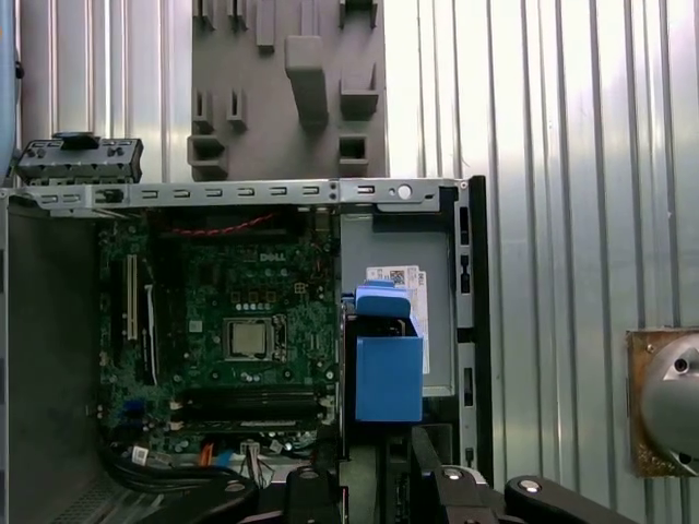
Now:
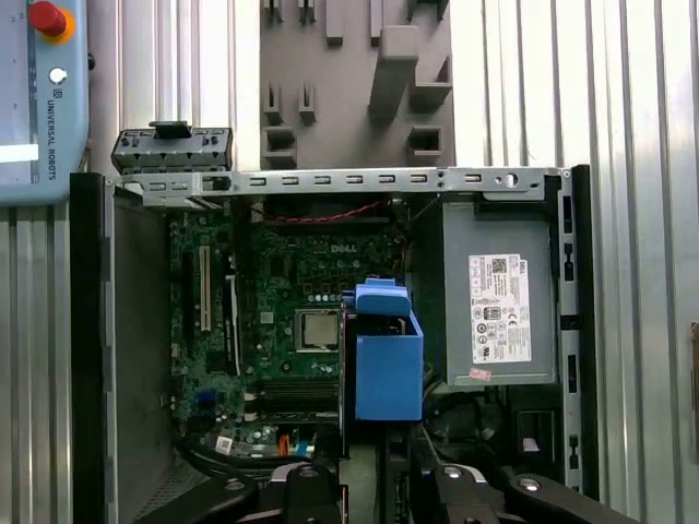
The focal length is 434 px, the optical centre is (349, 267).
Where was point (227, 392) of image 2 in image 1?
[156, 400]
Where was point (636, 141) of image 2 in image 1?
[570, 146]
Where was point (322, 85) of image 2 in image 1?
[254, 93]
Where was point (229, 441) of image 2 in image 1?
[145, 451]
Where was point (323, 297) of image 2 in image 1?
[251, 306]
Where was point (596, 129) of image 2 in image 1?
[532, 136]
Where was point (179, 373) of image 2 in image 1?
[108, 382]
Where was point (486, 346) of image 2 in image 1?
hidden
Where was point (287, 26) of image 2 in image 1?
[219, 34]
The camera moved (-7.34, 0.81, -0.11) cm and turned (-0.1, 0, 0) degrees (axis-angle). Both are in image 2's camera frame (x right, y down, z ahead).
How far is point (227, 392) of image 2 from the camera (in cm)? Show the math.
In image 1: (156, 400)
Lens distortion: small
Corrected for the turn = (156, 400) rotated by (0.1, 0, 0) degrees = (156, 399)
Disparity in x = 156 − 227 = -71 px
Pixels from centre = 156 − 349 = -193 px
Depth = (focal length × move right − pixels from centre × move ahead) / disparity = (434 × (-7.34) − (-193) × (-0.11)) / (-71) = (-3185.56 − 21.23) / (-71) = -3206.79 / (-71) = 45.2 cm
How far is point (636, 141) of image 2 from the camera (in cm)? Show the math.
In image 1: (570, 146)
Lens distortion: small
Corrected for the turn = (570, 146) rotated by (0.1, 0, 0) degrees = (570, 145)
Disparity in x = 570 − 636 = -66 px
Pixels from centre = 570 − 349 = 221 px
Depth = (focal length × move right − pixels from centre × move ahead) / disparity = (434 × (-7.34) − 221 × (-0.11)) / (-66) = (-3185.56 − (-24.31)) / (-66) = -3161.25 / (-66) = 47.9 cm
